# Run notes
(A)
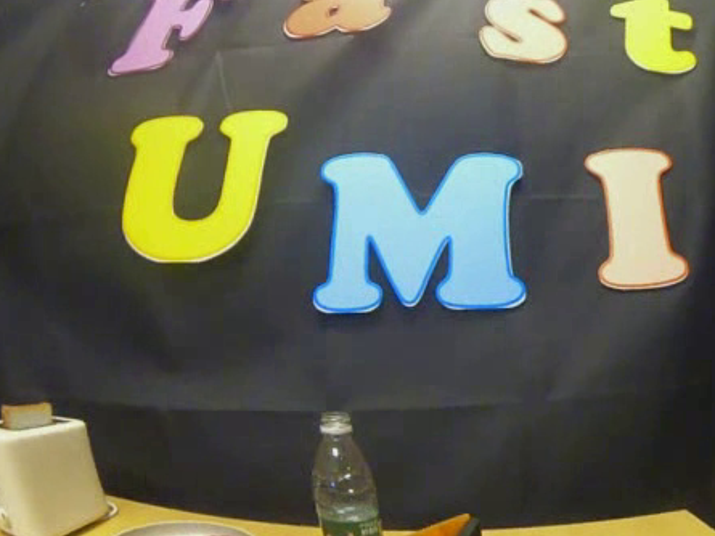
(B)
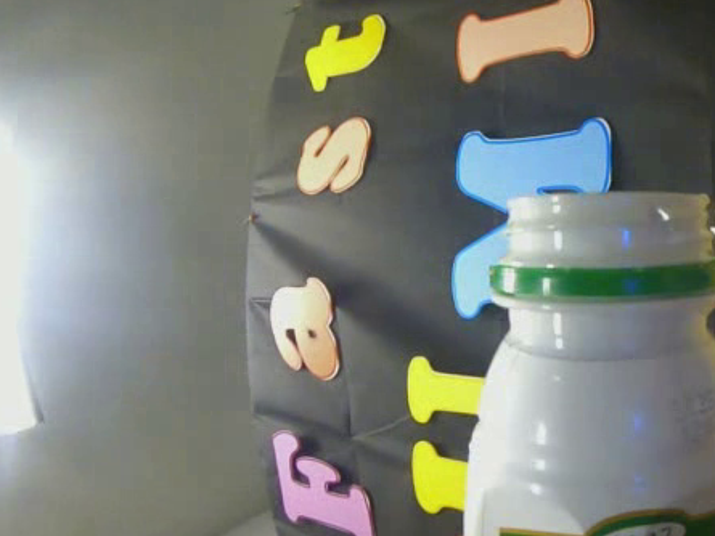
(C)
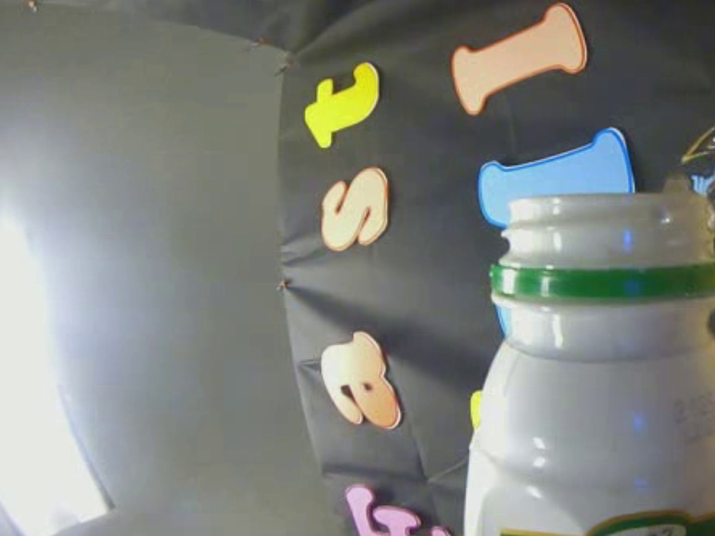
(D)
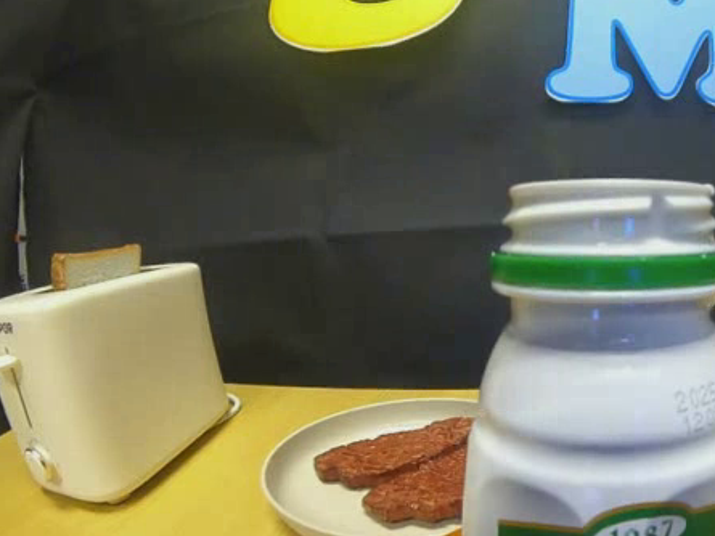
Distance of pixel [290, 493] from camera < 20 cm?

No.

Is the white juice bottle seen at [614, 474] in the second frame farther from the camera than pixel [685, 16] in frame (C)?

No.

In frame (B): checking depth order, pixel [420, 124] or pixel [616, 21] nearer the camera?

pixel [616, 21]

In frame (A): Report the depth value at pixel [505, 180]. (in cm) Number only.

84.8

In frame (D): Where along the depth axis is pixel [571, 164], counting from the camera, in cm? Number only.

58.4

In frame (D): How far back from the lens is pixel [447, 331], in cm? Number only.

63.0

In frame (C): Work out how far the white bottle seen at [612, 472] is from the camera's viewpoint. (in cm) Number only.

6.2

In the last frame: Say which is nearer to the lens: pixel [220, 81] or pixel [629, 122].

pixel [629, 122]

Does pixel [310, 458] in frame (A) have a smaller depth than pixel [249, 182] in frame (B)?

Yes.

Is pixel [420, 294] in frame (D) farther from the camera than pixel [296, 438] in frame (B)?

No.

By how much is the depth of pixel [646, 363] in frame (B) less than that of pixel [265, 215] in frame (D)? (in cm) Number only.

62.3

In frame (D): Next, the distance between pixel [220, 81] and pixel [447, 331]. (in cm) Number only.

50.9

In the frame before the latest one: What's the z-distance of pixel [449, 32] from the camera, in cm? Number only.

94.1

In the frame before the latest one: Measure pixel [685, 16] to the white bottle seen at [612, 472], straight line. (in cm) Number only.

86.1

